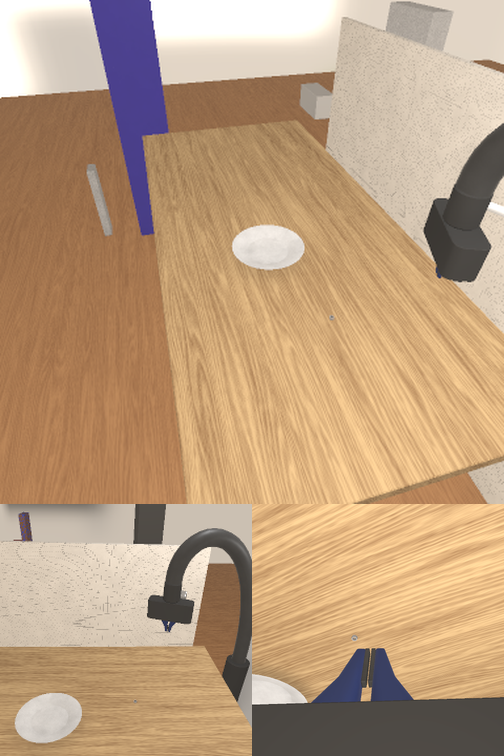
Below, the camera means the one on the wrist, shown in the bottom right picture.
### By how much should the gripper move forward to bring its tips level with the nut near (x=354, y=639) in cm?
19.9

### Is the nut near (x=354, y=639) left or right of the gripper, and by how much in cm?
5.8 to the left

